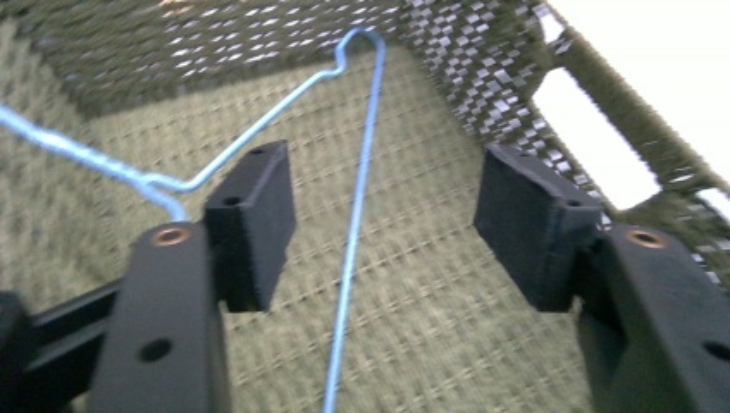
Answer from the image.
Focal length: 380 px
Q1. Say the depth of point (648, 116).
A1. 15.9 cm

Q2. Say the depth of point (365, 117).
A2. 28.1 cm

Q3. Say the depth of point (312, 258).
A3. 22.6 cm

